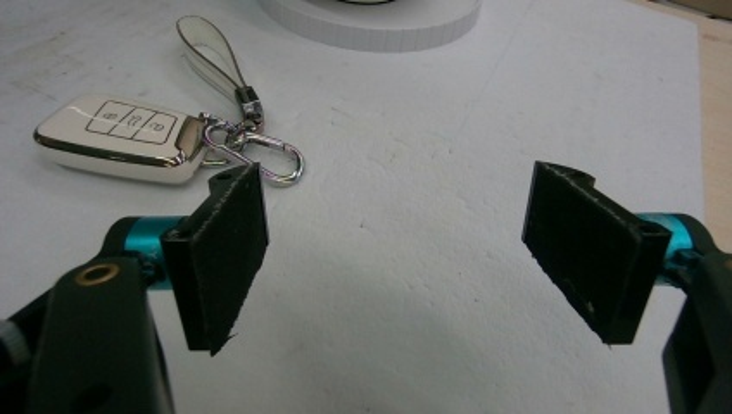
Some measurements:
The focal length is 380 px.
I need the length of the key fob. Give it in millimetres. About 64 mm
